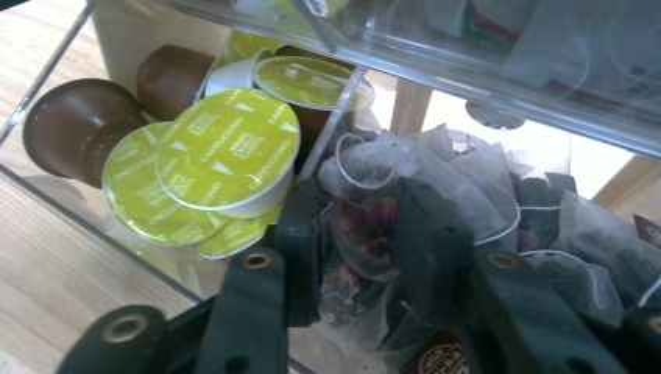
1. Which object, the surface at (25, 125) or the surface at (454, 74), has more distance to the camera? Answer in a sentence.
The more distant is the surface at (25, 125).
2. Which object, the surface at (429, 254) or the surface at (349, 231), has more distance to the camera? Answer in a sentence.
The more distant is the surface at (349, 231).
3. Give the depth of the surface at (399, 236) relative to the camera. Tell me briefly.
9.3 cm from the camera.
